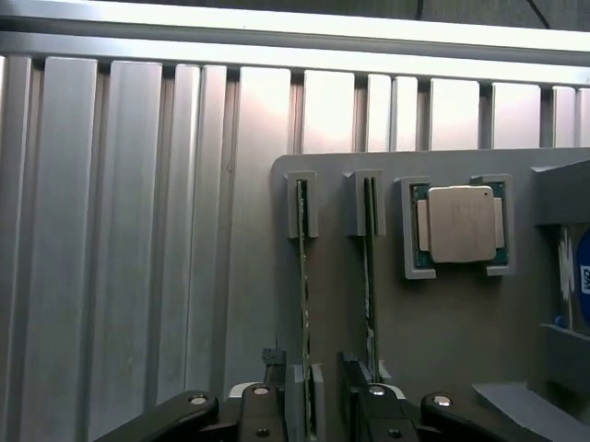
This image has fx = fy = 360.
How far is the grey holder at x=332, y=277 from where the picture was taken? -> 21.2cm
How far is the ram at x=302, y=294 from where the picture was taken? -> 19.1cm
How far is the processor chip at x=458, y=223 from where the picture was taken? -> 20.3cm
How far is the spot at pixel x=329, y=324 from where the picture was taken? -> 21.1cm
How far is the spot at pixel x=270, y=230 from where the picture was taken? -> 22.0cm
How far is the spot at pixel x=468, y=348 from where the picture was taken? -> 21.5cm
